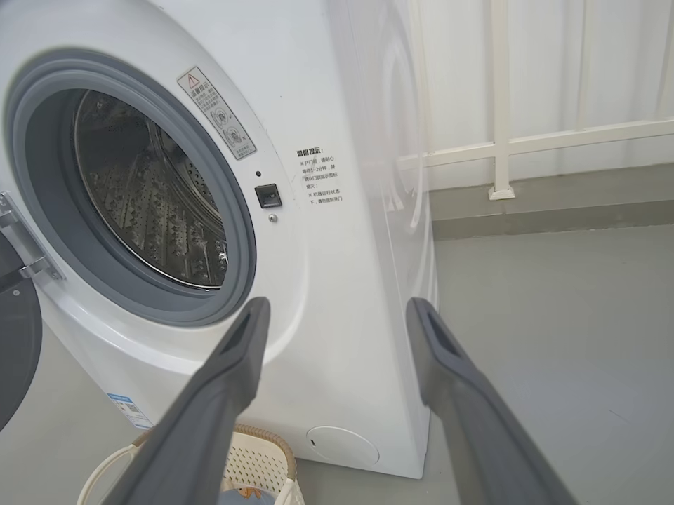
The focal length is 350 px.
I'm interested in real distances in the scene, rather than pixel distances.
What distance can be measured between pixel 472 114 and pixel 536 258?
398 millimetres

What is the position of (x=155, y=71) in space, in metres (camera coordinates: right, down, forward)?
(-0.146, -0.146, 0.272)

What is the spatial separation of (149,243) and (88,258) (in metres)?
0.176

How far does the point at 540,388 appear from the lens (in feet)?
1.819

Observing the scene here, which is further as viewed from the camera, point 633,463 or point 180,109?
point 633,463

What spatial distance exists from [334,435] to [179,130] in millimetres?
399

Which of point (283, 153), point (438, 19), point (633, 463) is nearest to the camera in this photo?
point (283, 153)

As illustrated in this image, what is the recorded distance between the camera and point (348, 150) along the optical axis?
9.58 inches

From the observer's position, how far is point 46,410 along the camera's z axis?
77.8 centimetres

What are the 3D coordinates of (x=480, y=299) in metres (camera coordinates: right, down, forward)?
(0.307, 0.100, 0.756)

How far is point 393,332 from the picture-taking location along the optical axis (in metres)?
0.323

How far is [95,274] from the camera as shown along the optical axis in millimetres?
443

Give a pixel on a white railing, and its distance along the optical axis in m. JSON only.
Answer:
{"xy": [579, 133], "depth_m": 0.850}

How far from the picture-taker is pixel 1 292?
41.0cm

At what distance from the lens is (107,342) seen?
0.490m

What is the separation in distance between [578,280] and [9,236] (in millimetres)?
973

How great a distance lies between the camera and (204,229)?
2.377ft

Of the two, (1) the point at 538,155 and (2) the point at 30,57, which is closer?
(2) the point at 30,57
